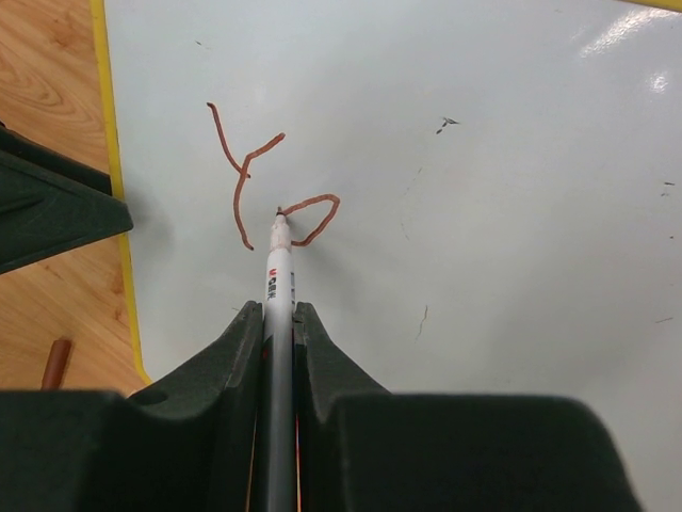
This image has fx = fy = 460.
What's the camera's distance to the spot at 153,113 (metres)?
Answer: 0.181 metres.
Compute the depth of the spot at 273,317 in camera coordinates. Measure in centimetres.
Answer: 13.3 centimetres.
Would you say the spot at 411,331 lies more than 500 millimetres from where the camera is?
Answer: No.
